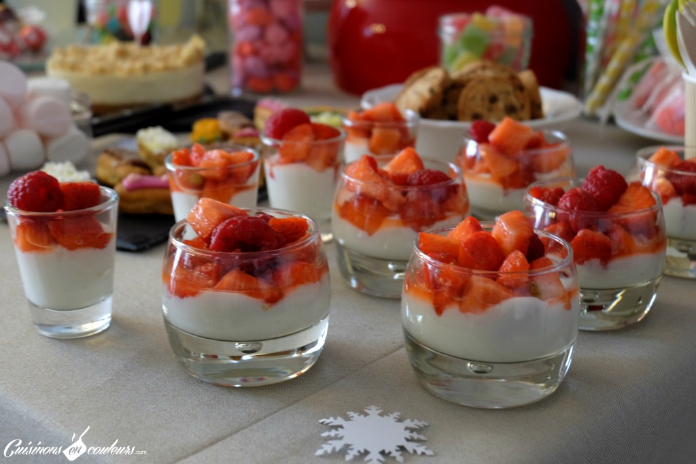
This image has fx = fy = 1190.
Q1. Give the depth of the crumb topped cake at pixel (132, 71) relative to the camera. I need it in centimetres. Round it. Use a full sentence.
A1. Relative to the camera, the crumb topped cake at pixel (132, 71) sits at a depth of 153 centimetres.

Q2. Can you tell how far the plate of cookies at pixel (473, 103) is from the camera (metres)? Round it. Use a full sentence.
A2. The plate of cookies at pixel (473, 103) lies at roughly 1.26 metres from the camera.

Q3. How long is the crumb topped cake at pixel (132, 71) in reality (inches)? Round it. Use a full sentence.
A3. Lengthwise, the crumb topped cake at pixel (132, 71) comes in at around 8 inches.

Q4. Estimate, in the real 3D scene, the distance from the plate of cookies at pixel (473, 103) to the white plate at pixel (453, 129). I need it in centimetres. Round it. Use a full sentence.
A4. The plate of cookies at pixel (473, 103) and the white plate at pixel (453, 129) sit about 5 centimetres from each other.

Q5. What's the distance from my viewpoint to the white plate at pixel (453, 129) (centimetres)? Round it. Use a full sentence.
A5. The white plate at pixel (453, 129) is at a depth of 123 centimetres.

